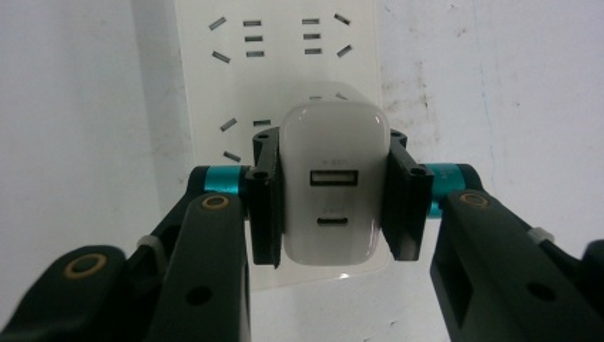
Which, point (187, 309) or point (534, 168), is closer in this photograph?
point (187, 309)

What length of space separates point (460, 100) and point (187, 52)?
0.497ft

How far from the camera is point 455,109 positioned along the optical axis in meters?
0.18

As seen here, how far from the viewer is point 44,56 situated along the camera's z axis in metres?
0.14

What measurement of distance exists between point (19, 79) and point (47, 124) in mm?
23

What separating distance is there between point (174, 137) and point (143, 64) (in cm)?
3.8

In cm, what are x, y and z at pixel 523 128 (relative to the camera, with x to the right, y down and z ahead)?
(13.8, -2.6, 19.1)

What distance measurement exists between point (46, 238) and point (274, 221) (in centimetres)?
13.9

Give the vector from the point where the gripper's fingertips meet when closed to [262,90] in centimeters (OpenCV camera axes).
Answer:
(-2.6, -4.1, 2.1)

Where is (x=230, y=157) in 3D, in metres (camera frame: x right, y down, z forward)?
(-0.031, -0.006, 0.134)

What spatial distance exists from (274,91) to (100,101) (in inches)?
3.48

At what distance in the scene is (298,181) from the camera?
0.317 ft

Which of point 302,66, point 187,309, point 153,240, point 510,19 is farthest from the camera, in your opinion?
point 510,19

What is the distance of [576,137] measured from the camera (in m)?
0.20

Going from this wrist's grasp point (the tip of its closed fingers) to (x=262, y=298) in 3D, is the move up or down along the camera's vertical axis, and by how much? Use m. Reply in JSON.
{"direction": "down", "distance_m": 0.065}

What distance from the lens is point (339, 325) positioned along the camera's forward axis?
183mm

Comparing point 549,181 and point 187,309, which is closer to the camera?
point 187,309

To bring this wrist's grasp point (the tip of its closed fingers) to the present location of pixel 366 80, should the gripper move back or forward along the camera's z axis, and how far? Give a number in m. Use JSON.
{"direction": "forward", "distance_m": 0.028}

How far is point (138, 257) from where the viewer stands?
0.210 feet

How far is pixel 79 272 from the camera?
5.2 centimetres

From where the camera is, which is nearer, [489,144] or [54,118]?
[54,118]

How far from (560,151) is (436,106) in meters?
0.09

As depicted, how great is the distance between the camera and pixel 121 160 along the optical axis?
0.508 feet

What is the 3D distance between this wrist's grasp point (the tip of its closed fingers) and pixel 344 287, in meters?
0.09

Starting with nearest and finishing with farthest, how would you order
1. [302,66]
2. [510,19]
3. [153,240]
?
[153,240] < [302,66] < [510,19]

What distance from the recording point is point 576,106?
0.20 meters

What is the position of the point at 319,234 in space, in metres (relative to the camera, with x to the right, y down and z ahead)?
(0.006, 0.021, 0.102)
